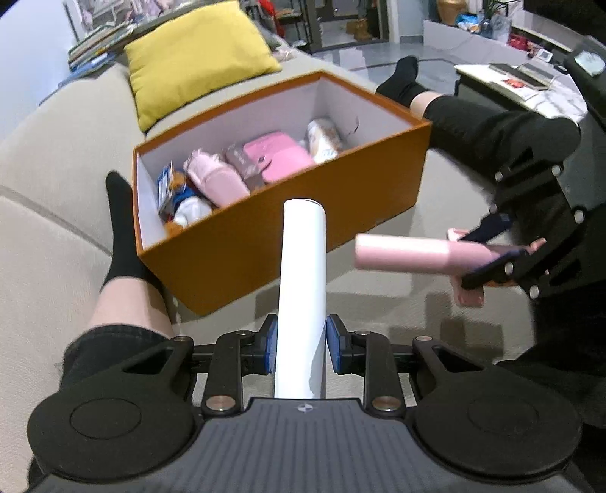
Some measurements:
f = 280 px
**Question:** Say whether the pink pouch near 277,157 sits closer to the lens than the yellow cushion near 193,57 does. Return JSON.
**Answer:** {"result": true}

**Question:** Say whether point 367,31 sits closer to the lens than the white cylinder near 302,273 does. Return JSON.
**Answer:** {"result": false}

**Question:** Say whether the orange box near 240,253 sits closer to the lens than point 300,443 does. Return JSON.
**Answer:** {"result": false}

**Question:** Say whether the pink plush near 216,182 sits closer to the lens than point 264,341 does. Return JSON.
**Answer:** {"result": false}

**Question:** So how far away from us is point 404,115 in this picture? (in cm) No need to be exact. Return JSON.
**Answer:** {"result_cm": 25}

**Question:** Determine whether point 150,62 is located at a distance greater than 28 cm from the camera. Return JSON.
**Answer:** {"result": true}

